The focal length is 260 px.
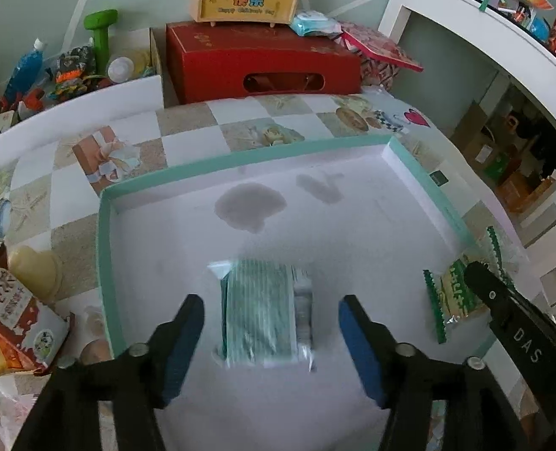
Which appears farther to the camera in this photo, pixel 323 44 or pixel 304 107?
pixel 323 44

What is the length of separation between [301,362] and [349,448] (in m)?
0.07

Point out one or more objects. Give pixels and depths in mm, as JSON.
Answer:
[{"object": "teal-rimmed tray", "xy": [102, 247], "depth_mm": 141}, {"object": "patterned tablecloth", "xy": [194, 133], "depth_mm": 240}]

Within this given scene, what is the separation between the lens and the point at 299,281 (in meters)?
0.15

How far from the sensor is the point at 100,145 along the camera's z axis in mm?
208

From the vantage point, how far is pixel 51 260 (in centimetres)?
14.5

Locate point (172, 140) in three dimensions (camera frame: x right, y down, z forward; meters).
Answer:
(-0.102, -0.084, 0.230)

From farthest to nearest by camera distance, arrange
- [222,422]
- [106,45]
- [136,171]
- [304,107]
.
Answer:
[106,45] > [304,107] > [136,171] > [222,422]

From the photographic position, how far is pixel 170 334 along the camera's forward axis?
3.12 inches

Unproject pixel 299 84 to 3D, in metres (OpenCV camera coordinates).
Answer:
(0.038, -0.238, 0.390)

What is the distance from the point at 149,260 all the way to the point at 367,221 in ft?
0.59

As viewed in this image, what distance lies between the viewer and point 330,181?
0.779 feet

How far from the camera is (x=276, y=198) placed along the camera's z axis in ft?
0.71

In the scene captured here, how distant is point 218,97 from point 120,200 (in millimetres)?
240

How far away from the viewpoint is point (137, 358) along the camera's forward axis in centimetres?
6.5

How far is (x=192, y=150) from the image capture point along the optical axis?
9.00 inches

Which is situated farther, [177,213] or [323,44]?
[323,44]

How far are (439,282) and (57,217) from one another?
0.33 meters
